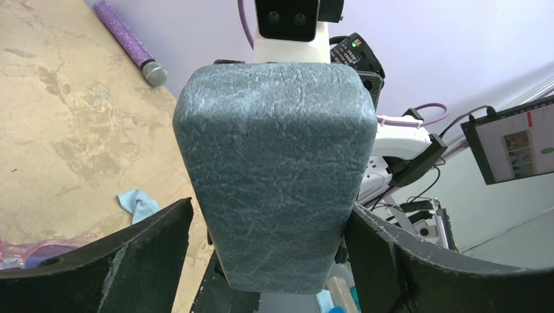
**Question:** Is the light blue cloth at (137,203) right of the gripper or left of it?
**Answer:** Left

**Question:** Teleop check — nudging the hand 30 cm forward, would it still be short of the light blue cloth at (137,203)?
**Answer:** No

